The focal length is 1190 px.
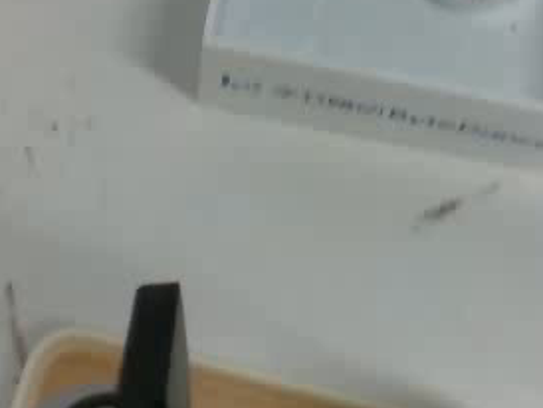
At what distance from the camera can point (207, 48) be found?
512mm

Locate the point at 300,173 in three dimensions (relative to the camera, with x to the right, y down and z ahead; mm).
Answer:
(14, -15, 566)

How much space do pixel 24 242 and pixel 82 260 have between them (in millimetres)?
28

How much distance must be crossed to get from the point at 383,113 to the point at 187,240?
107 millimetres

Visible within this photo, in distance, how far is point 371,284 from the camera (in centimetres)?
55.5

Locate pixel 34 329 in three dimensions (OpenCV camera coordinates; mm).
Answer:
(-106, 56, 538)

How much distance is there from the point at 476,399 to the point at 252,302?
10.9cm

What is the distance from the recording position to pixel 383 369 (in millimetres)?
546

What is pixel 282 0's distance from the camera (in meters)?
0.574

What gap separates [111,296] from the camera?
1.785 ft

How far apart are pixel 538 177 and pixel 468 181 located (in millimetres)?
33

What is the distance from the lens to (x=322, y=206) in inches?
22.15

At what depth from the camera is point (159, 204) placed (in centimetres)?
55.7

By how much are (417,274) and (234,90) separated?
0.395 ft

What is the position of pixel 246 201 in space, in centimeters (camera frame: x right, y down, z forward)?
(-1.2, -0.1, 56.0)

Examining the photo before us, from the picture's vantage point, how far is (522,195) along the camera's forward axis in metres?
0.571

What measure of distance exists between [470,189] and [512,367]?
85mm

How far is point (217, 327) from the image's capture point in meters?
0.544
